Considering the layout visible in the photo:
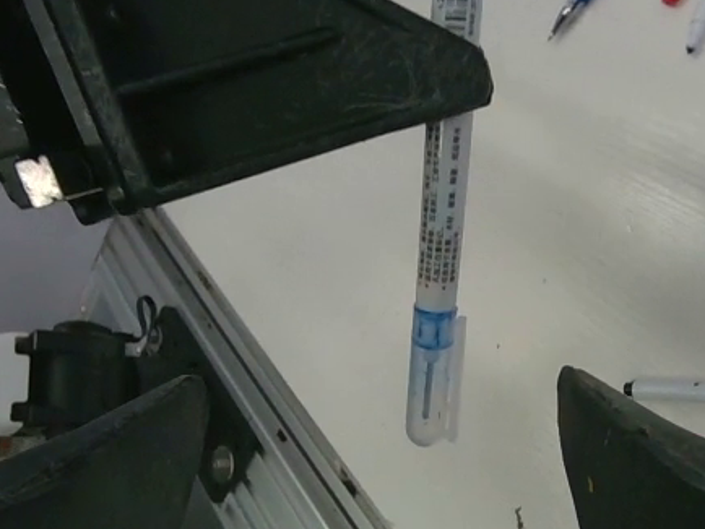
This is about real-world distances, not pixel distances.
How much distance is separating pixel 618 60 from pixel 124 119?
0.906 feet

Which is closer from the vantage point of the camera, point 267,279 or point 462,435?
point 462,435

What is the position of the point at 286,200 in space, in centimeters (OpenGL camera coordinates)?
(-5.1, 5.0, -52.0)

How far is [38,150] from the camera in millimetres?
134

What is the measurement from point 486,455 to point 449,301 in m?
0.20

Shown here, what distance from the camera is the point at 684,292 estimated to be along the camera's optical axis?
0.28 meters

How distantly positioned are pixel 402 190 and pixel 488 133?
7.2 centimetres

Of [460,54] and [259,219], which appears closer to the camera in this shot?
[460,54]

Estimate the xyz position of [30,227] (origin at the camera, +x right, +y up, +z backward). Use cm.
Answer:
(-35.4, 3.9, -73.5)

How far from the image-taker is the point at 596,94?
33.3 centimetres

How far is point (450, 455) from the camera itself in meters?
0.36

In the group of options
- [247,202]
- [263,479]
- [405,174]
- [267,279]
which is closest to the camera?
[405,174]

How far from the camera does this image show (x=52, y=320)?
2.651ft

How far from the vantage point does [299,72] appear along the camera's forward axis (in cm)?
14.6

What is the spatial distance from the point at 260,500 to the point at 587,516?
1.297 ft

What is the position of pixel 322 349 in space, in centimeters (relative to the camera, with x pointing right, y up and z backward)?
(-2.1, -6.1, -45.5)

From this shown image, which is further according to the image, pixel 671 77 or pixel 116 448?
pixel 671 77

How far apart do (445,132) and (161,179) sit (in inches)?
2.56

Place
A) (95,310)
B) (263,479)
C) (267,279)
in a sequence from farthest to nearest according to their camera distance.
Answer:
(95,310) > (267,279) > (263,479)

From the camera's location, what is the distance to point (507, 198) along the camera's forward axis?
14.30 inches

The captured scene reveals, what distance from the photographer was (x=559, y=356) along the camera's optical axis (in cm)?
32.0

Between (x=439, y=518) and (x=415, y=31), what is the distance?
29.0 centimetres

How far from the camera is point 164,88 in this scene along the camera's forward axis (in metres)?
0.14
